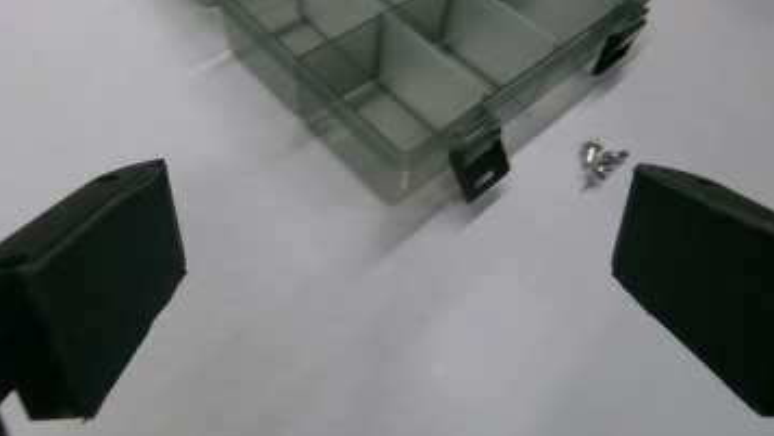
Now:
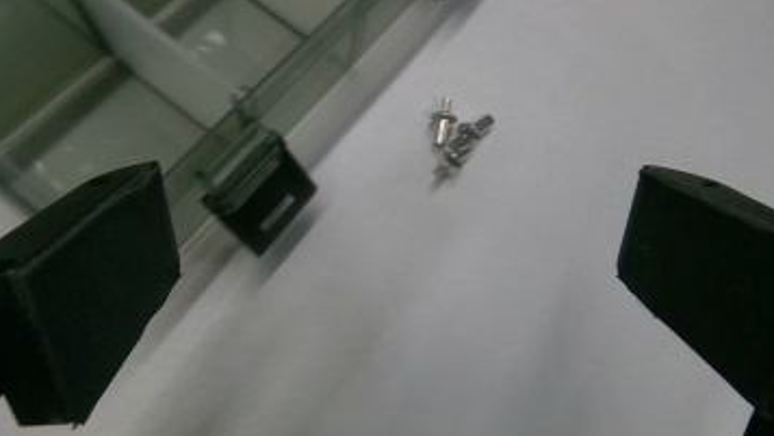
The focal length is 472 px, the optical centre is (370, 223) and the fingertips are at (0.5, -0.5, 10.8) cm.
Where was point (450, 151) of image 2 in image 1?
[596, 167]
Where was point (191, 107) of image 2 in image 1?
[425, 114]
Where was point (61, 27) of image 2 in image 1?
[347, 64]
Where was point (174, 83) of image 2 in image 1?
[425, 93]
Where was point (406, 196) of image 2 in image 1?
[563, 192]
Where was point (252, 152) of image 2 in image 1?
[483, 131]
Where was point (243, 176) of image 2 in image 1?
[475, 145]
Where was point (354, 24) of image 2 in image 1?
[539, 79]
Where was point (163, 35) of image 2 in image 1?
[442, 56]
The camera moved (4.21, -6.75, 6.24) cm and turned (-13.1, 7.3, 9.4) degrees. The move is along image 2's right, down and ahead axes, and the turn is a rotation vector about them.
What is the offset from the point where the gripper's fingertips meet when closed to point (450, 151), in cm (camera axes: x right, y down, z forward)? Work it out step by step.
Match in image 1: (596, 167)
Lens distortion: small
Without the rotation = (596, 167) rotated by (13.1, -7.3, -9.4) degrees = (517, 26)
Disparity in y = 26 - 151 = -125 px
Pixels from centre = 26 - 223 = -197 px
Depth = (focal length * move down - pixels from centre * move ahead) / disparity = (472 * (-6.75) - (-197) * 6.24) / (-125) = (-3186 - (-1229.28)) / (-125) = -1956.72 / (-125) = 15.7 cm
Right of the camera = (x - centre x) * depth / focal length = (450 - 370) * 15.7 / 472 = 2.7 cm
Down from the camera = (y - centre y) * depth / focal length = (151 - 223) * 15.7 / 472 = -2.4 cm
Offset = (right, down, depth) - fingertips = (2.7, -2.4, 15.7) - (0.5, -0.5, 10.8) = (2.2, -1.9, 4.9) cm
Would closing now pinch that exact spot? no
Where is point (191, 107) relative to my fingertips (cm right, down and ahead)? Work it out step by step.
Match in image 1: (425, 114)
Lens distortion: small
Without the rotation = (425, 114) rotated by (13.1, -7.3, -9.4) degrees = (337, -10)
Disparity in x = 337 - 191 = 146 px
Pixels from centre = 337 - 370 = -33 px
Depth = (focal length * move right - pixels from centre * move ahead) / disparity = (472 * 4.21 - (-33) * 6.24) / 146 = (1987.12 - (-205.92)) / 146 = 2193.04 / 146 = 15.0 cm
Right of the camera = (x - centre x) * depth / focal length = (191 - 370) * 15.0 / 472 = -5.7 cm
Down from the camera = (y - centre y) * depth / focal length = (107 - 223) * 15.0 / 472 = -3.7 cm
Offset = (right, down, depth) - fingertips = (-5.7, -3.7, 15.0) - (0.5, -0.5, 10.8) = (-6.2, -3.2, 4.2) cm
Would closing now pinch that exact spot? no
